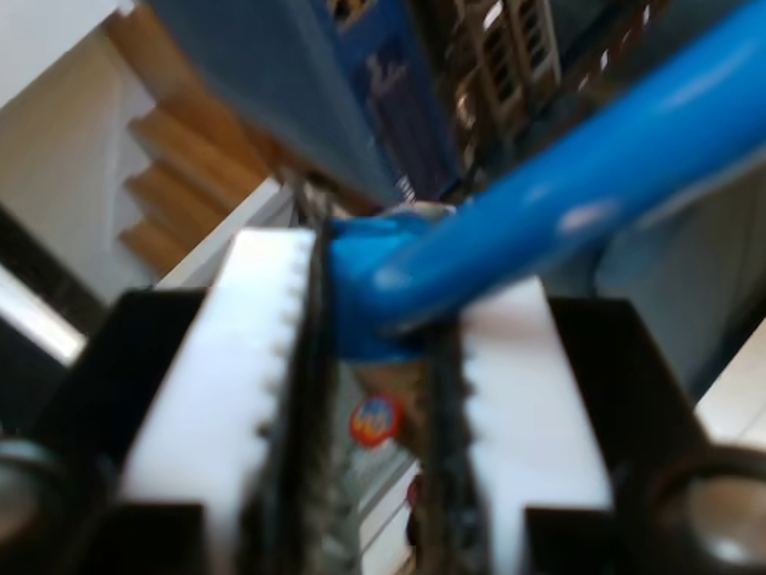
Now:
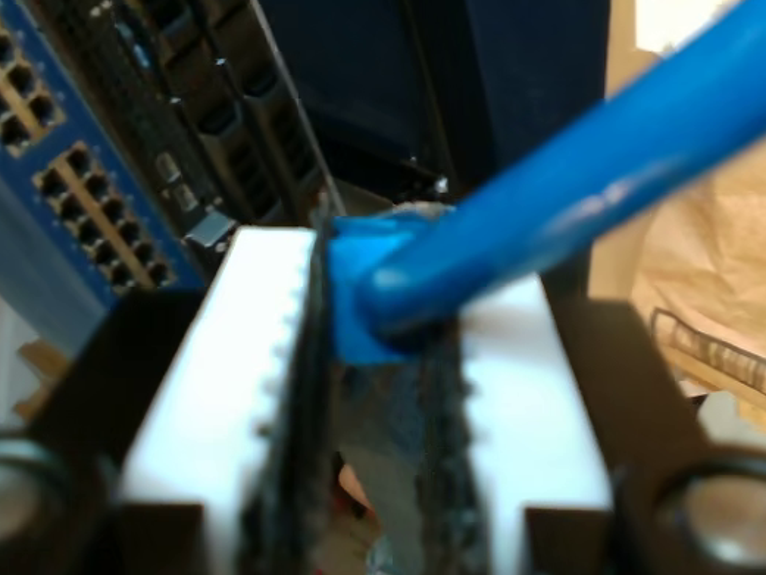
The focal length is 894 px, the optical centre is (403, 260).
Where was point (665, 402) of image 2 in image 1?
on the gripper
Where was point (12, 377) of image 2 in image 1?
[118, 207]
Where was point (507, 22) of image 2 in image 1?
out of view
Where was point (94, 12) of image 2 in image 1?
out of view
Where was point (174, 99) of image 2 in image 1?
out of view
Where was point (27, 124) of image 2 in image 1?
out of view
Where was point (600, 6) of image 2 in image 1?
out of view
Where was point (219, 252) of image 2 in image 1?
out of view
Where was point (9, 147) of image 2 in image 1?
out of view
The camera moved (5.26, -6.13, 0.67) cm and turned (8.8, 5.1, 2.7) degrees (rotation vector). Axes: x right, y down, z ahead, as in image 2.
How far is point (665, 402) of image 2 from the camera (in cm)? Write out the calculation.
Match in image 1: it moves with the camera, so can't triangulate
Depth ≈ 7.9 cm
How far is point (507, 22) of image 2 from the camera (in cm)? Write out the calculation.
Match in image 1: out of view, so can't triangulate
Depth ≈ 52.1 cm
